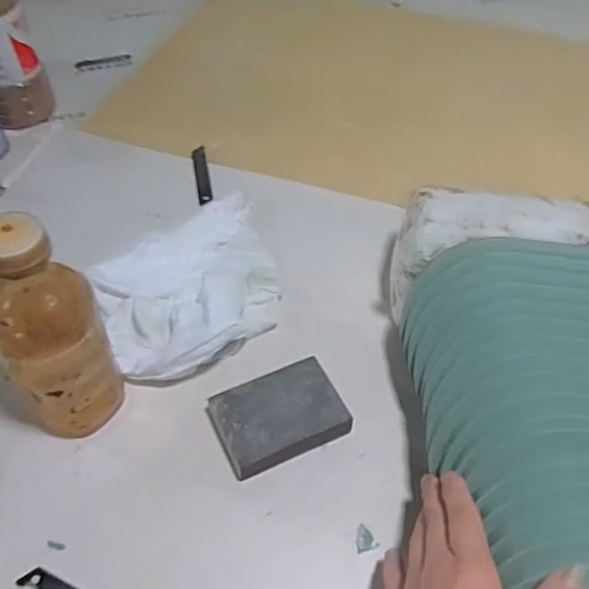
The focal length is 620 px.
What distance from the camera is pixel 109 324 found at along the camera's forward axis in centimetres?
55.3

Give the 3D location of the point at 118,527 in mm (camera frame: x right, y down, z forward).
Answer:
(-133, 177, 469)

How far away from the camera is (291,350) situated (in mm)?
563

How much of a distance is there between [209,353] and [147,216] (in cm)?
22.3

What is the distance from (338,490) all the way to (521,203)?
289 millimetres

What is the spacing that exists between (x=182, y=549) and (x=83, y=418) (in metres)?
0.129

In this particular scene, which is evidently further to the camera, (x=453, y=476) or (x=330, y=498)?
(x=330, y=498)

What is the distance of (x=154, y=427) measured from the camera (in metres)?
0.516

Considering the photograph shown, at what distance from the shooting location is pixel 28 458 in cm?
49.9

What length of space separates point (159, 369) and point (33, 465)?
0.124 meters

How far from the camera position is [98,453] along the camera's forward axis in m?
0.503

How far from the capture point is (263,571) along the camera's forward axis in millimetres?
451

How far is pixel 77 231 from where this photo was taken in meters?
0.646

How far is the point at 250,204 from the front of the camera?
2.222ft

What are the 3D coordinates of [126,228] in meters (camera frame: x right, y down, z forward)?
(-0.180, -0.071, 0.662)

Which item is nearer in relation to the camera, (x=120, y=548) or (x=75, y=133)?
(x=120, y=548)

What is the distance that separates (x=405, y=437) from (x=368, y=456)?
3.5 centimetres

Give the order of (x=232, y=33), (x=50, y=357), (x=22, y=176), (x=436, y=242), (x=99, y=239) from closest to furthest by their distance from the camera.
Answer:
(x=50, y=357) < (x=436, y=242) < (x=99, y=239) < (x=22, y=176) < (x=232, y=33)

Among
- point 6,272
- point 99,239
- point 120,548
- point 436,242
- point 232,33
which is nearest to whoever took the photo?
point 6,272

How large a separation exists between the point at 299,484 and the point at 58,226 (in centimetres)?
37.0

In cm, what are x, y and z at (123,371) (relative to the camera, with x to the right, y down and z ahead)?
(-14.5, 6.6, 52.5)

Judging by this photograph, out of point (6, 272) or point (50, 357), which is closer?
point (6, 272)

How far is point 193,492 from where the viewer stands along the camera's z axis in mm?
486
